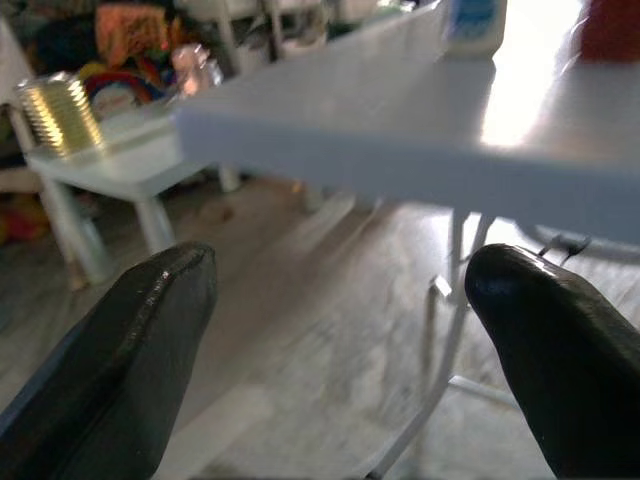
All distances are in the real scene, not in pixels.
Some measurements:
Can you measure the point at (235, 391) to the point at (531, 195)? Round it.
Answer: 87 centimetres
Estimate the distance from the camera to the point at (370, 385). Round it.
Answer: 93 centimetres
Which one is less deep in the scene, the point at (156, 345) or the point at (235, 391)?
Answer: the point at (156, 345)
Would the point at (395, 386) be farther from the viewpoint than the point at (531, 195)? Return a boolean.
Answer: true
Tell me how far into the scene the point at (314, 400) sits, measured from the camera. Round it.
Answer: 91 centimetres
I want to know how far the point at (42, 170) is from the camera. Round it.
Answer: 105 centimetres
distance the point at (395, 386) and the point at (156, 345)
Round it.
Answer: 93 centimetres
